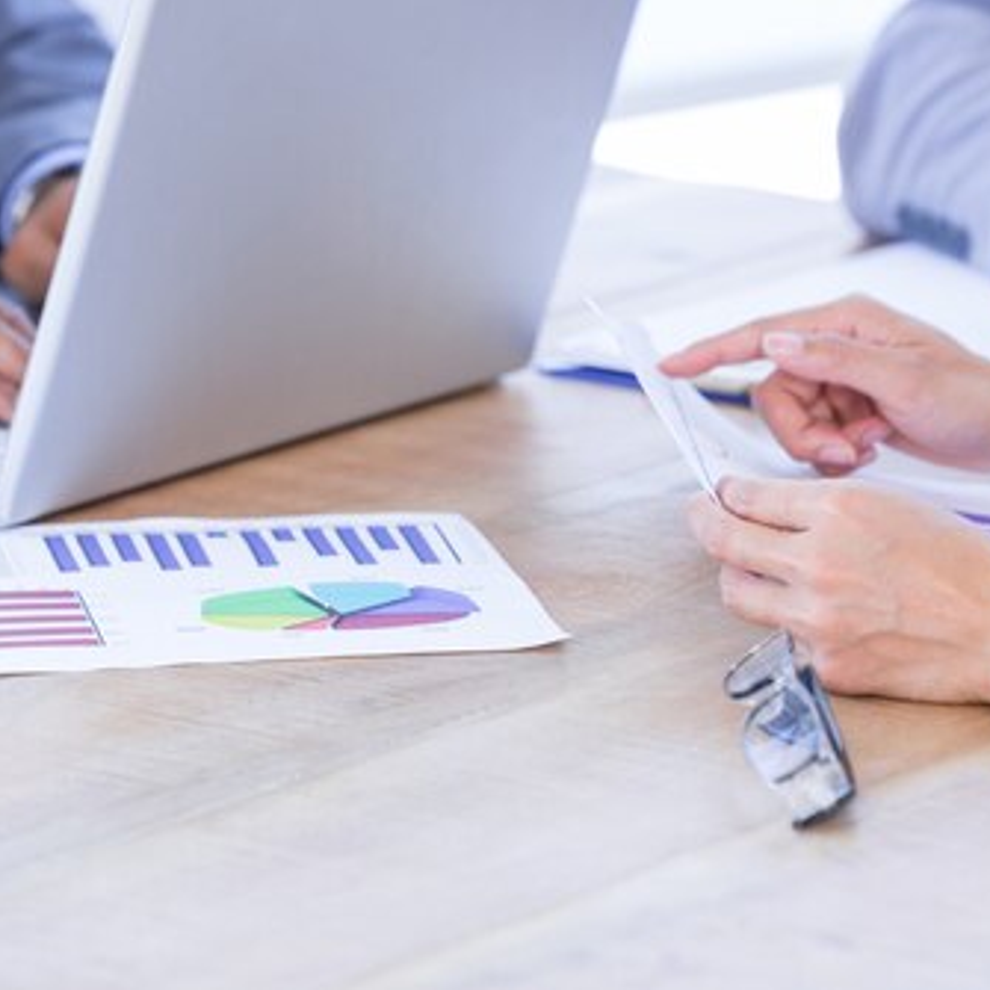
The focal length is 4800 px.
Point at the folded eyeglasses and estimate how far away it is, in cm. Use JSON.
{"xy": [790, 728], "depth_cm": 155.0}
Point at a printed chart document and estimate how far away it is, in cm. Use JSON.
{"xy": [125, 598], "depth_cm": 166.9}
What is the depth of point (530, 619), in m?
1.663
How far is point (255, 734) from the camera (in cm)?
156.1
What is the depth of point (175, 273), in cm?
173.4
